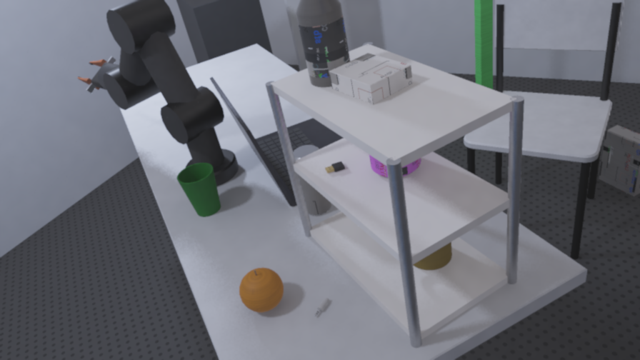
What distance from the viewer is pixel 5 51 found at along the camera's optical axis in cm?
248.2

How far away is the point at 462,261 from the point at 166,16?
2.433 feet

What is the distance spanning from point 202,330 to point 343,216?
4.016 ft

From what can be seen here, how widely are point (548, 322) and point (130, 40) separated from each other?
1526mm

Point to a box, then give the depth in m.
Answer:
(371, 78), 0.670 m

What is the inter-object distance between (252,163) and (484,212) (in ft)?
2.158

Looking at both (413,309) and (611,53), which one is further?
(611,53)

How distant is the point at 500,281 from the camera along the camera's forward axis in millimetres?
769

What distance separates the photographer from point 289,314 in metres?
0.809

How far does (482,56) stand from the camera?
2.350 meters

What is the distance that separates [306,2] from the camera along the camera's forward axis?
2.246 ft

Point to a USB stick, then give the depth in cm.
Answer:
(335, 167), 82.0 cm

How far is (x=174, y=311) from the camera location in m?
2.077

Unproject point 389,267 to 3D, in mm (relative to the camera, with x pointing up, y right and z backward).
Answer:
(-142, 113, -834)

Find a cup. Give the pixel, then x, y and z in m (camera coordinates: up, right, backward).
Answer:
(201, 189), at (-0.019, -0.236, -1.021)

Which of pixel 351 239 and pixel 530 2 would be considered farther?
pixel 530 2

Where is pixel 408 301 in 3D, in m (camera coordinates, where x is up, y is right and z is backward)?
(-0.156, 0.115, -0.664)

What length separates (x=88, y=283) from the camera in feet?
7.602

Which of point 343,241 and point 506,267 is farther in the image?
point 343,241

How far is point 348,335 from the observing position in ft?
2.478
